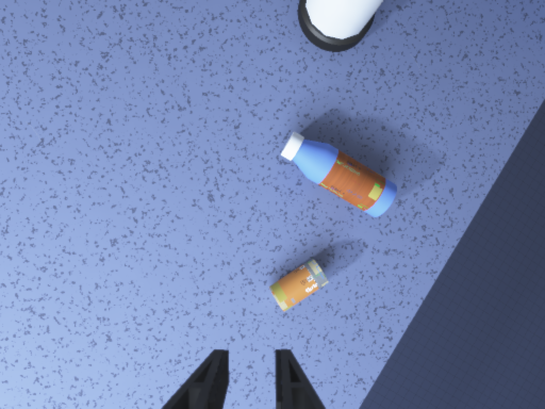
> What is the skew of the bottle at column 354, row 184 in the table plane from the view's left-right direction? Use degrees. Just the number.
29
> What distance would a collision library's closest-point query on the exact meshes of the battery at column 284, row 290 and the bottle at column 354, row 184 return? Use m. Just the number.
0.08
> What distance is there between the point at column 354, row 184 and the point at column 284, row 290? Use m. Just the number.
0.14
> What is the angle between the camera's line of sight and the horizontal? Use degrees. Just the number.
84
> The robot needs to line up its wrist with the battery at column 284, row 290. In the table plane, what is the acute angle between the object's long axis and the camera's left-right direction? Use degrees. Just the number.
32
